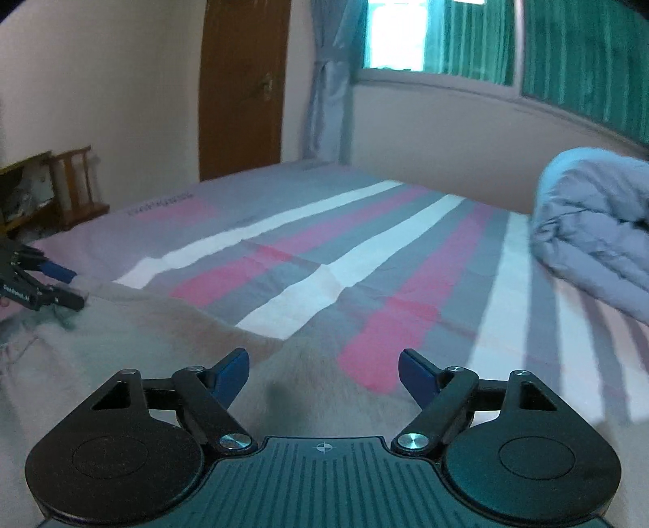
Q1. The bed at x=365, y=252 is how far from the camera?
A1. About 16.6 in

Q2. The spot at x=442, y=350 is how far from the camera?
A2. About 10.0 in

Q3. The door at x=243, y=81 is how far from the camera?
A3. About 60.7 in

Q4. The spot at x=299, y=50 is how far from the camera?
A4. About 51.1 in

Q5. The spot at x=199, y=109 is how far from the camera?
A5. About 71.9 in

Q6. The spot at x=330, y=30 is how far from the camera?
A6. About 42.1 in

